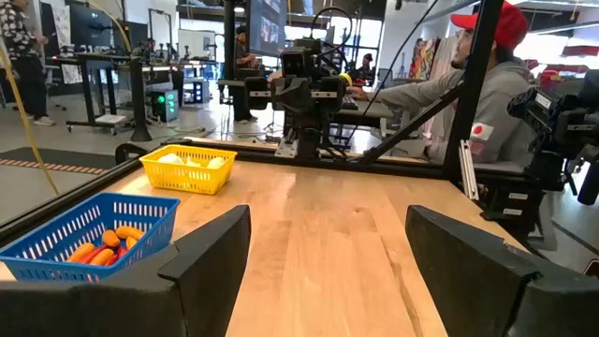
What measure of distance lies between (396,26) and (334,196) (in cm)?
368.0

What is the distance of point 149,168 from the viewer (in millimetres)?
551

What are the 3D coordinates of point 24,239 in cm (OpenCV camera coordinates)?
(-27.4, 6.7, 29.6)

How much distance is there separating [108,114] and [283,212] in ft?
14.169

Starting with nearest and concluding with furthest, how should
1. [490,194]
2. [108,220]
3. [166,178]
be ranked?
1. [108,220]
2. [166,178]
3. [490,194]

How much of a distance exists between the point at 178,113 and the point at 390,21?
10.931 feet

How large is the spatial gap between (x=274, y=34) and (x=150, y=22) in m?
3.442

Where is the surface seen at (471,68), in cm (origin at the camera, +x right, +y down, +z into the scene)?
(38.1, -23.2, 67.7)

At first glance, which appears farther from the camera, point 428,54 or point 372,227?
point 428,54

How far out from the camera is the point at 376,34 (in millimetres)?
3693

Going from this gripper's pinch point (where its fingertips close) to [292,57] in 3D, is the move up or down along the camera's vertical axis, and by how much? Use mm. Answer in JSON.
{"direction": "up", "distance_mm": 233}

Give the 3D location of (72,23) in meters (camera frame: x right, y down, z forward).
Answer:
(-2.529, -1.632, 3.308)

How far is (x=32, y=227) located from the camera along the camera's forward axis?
40.7 centimetres

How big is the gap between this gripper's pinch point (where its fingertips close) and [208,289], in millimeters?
51

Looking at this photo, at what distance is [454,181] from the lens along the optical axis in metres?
0.746

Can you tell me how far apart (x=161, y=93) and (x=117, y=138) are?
3.056ft

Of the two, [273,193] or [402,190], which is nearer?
[273,193]

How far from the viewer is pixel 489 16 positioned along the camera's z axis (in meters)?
0.640

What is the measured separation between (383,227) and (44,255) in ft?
1.466

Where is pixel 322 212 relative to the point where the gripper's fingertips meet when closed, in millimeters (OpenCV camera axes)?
(26, 53, 422)

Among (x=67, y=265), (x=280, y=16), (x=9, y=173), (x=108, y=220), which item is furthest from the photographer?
(x=9, y=173)

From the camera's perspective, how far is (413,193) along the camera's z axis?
65.7 cm

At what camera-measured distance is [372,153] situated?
2.486 ft

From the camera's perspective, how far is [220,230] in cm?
8.2

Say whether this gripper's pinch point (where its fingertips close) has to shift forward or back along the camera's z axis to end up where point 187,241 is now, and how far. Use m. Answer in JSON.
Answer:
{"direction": "back", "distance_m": 0.034}

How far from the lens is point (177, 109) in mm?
4551

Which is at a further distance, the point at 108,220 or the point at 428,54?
the point at 428,54
